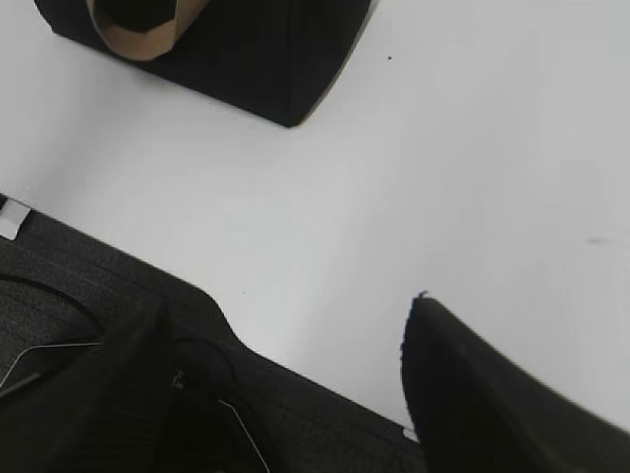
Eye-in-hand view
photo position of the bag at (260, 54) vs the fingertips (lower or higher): Higher.
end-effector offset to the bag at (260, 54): Left: 0.5 in, up: 1.5 in and forward: 11.2 in.
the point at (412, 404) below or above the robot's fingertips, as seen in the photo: Below.
